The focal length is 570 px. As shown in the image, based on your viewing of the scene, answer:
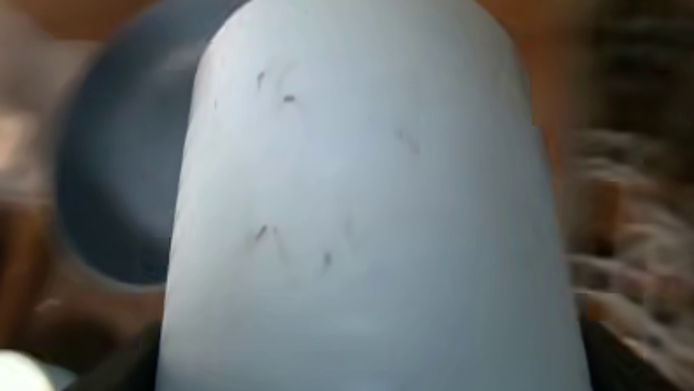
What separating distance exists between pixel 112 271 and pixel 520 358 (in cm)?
33.2

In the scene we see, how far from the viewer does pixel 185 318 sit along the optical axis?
78mm

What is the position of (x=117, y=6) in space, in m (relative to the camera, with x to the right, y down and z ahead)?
(-0.198, -0.164, 0.483)

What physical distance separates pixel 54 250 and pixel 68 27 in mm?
206

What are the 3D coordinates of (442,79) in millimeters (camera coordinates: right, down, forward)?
(14, -17, 84)

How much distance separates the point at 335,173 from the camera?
76 millimetres

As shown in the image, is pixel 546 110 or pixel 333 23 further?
pixel 546 110

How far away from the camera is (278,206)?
0.08 metres

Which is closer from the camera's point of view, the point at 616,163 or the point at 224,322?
the point at 224,322

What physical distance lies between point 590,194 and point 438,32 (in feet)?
0.76

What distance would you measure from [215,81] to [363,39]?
27 millimetres

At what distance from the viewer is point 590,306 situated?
0.27 meters

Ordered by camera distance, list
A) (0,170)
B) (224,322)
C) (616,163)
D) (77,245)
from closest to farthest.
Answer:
(224,322), (616,163), (77,245), (0,170)

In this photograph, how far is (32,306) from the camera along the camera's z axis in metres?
0.42

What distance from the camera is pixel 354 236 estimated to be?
7.3 cm

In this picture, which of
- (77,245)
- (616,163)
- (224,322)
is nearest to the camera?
(224,322)

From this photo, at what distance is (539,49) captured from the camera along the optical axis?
1.082ft

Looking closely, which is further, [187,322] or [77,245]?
[77,245]

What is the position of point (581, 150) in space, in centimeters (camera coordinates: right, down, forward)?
(12.4, -2.4, 29.4)

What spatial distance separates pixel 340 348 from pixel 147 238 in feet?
1.17

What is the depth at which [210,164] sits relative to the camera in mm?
87

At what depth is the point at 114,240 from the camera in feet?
1.27

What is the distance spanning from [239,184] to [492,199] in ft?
0.12
